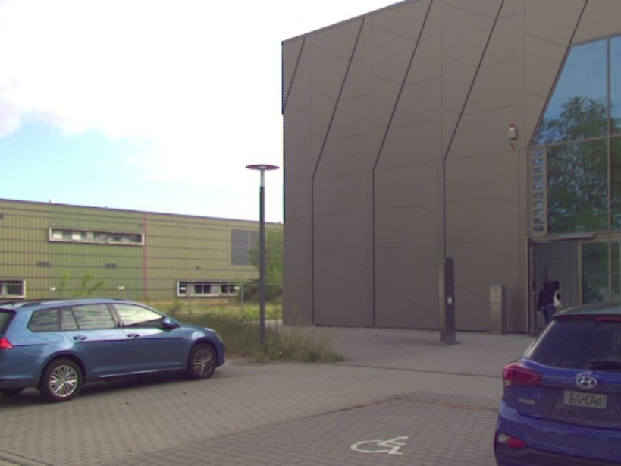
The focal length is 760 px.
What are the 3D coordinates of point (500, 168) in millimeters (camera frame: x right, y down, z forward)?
(5280, -1731, 20795)

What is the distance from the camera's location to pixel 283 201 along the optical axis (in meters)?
26.9

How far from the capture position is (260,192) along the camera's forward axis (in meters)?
17.2

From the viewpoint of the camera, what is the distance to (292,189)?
26.7 m

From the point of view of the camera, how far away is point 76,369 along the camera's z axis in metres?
11.4

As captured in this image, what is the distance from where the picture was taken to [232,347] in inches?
675

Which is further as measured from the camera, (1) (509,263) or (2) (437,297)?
(2) (437,297)

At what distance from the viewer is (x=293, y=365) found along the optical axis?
1507cm

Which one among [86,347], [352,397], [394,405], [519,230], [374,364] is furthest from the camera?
[519,230]

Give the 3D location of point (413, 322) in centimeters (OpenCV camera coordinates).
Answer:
(314, 261, 2259)

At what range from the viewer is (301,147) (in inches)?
1050

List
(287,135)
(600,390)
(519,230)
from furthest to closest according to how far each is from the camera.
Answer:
(287,135) > (519,230) > (600,390)

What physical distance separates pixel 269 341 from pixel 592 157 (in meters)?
30.9

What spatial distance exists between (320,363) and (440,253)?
26.6 feet

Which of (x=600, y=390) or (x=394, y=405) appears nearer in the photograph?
(x=600, y=390)

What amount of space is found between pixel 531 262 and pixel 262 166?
711cm

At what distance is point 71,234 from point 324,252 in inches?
2351

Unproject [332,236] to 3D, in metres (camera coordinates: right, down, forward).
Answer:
(0.78, 0.11, 25.22)

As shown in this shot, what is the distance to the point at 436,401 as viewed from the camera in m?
9.94

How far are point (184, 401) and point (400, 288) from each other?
13013 millimetres

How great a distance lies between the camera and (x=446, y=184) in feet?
72.7

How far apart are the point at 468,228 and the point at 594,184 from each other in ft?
79.5

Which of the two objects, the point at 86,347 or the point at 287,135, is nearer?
the point at 86,347
